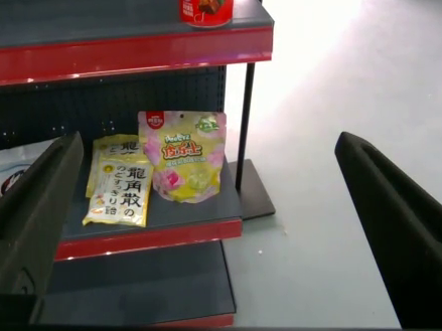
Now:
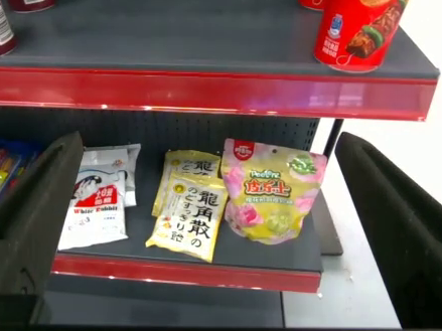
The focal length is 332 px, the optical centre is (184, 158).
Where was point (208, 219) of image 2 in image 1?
[138, 190]
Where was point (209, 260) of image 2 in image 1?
[143, 225]
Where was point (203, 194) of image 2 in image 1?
[131, 170]
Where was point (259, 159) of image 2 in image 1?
[170, 125]
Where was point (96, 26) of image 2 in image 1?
out of view
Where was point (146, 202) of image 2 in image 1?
[79, 187]
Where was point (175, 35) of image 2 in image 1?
[66, 16]
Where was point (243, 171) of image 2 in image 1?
[158, 139]
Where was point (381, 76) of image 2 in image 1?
[229, 28]
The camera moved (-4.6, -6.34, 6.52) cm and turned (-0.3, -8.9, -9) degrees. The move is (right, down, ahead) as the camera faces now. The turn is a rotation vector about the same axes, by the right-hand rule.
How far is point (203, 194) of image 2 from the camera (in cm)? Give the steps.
In image 1: (131, 170)
Lens distortion: small
With the camera's turn undone = (131, 170) rotated by (0.3, 8.9, 9) degrees = (182, 164)
Parallax in y = 164 - 194 = -30 px
Pixels from centre = 164 - 158 = 6 px
Depth = (focal length · move down - pixels from centre · move ahead) / parallax = (332 · (-6.34) - 6 · 6.52) / (-30) = (-2104.88 - 39.12) / (-30) = -2144 / (-30) = 71.5 cm
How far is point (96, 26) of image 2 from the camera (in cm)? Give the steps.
In image 1: out of view, so can't triangulate
Depth ≈ 40.5 cm
